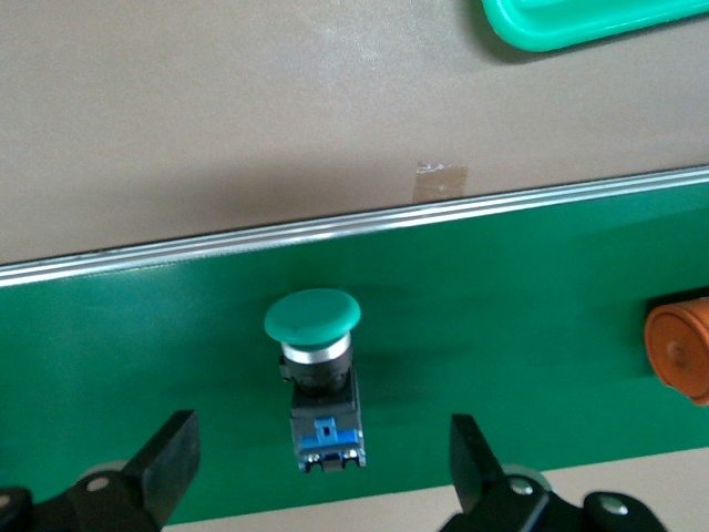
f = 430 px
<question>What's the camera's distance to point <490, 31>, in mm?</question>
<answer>220 millimeters.</answer>
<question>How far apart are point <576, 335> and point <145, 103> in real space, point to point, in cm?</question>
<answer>24.8 centimeters.</answer>
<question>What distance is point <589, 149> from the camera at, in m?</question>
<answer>0.244 meters.</answer>
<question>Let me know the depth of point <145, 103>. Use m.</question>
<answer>0.224 meters.</answer>
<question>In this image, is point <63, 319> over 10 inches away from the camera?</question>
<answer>No.</answer>
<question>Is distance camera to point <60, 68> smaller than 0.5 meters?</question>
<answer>Yes.</answer>
